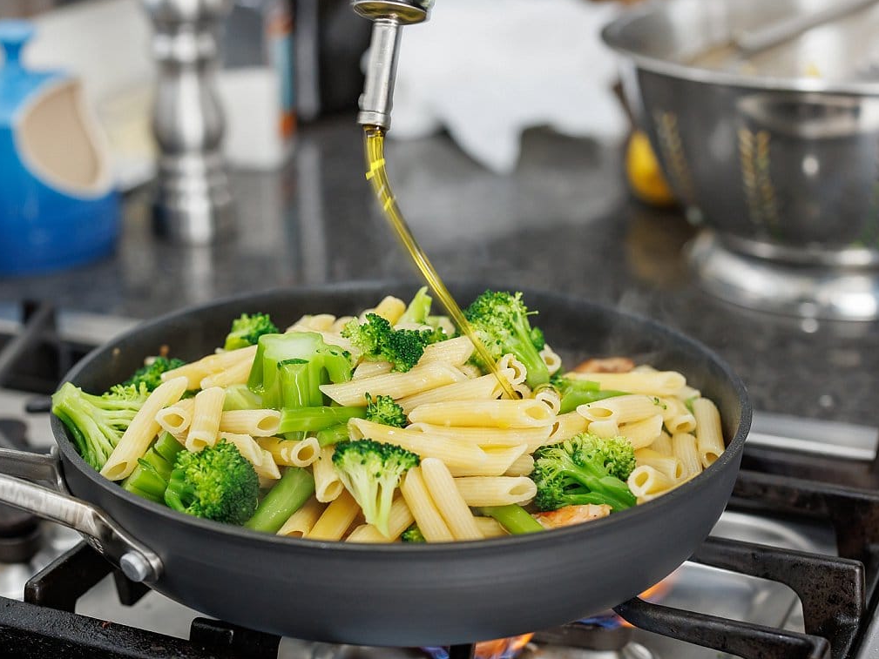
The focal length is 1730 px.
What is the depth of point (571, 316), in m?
0.788
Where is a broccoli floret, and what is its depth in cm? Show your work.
Position in the image: (584, 473)
Opposite edges: (530, 478), (634, 467)
Apparent size = sqrt((634 - 530)**2 + (478 - 467)**2) = 105 px
True size ~ 4.0 cm
Depth = focal length * true size / apparent size = 1730 * 4.0 / 105 = 65.9 cm
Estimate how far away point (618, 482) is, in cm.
66.1
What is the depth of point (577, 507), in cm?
65.5
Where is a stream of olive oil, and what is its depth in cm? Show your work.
Position in the image: (415, 251)
Opposite edges: (363, 127), (514, 399)
Apparent size = sqrt((514 - 363)**2 + (399 - 127)**2) = 311 px
True size ~ 12.1 cm
Depth = focal length * true size / apparent size = 1730 * 12.1 / 311 = 67.3 cm
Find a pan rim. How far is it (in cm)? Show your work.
Position in the image: (453, 546)
Opposite edges: (61, 447), (746, 436)
Apparent size = sqrt((746 - 61)**2 + (447 - 436)**2) = 685 px
True size ~ 24.2 cm
Depth = focal length * true size / apparent size = 1730 * 24.2 / 685 = 61.1 cm
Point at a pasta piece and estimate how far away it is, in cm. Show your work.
Position in the image: (487, 413)
Opposite edges: (410, 413), (555, 415)
Apparent size = sqrt((555 - 410)**2 + (415 - 413)**2) = 145 px
True size ~ 5.6 cm
Depth = focal length * true size / apparent size = 1730 * 5.6 / 145 = 66.8 cm
